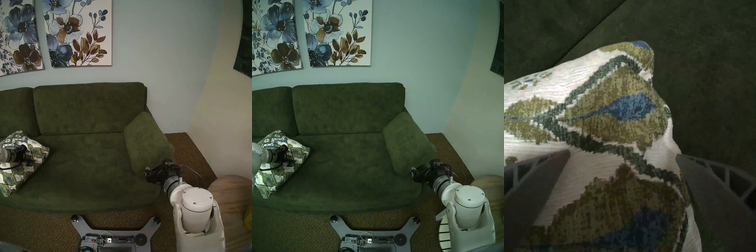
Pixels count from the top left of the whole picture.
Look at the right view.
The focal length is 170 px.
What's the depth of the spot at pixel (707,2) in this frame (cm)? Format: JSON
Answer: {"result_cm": 30.7}
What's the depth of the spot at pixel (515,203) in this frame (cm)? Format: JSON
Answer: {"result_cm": 6.6}
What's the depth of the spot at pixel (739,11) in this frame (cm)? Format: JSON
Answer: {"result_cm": 27.4}
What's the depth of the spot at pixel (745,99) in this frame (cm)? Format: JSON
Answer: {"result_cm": 22.6}
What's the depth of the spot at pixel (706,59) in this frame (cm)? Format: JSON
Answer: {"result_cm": 26.5}
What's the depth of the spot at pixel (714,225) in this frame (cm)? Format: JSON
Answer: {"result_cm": 7.9}
